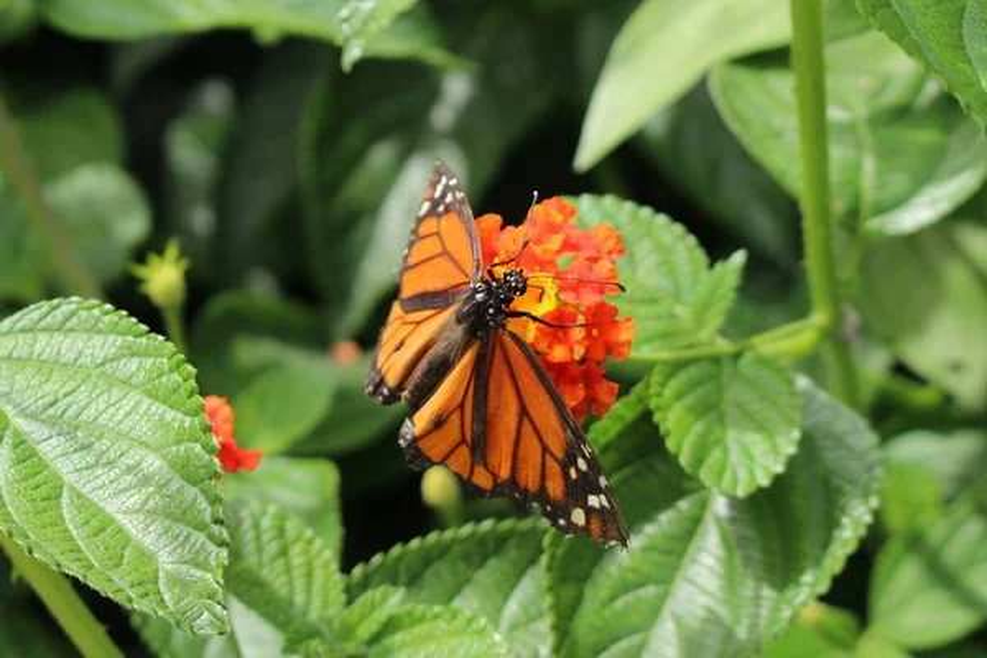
The front-to-back separation from the monarch butterfly at (481, 379) back to the point at (773, 96) is 5.0 in.
Looking at the point at (573, 461) and the point at (444, 563), the one further back is the point at (444, 563).
Measured from the camera, the point at (681, 249) is 17.7 in away.
distance from the point at (773, 96) to the monarch butterfly at (481, 379) is roughly 6.4 in
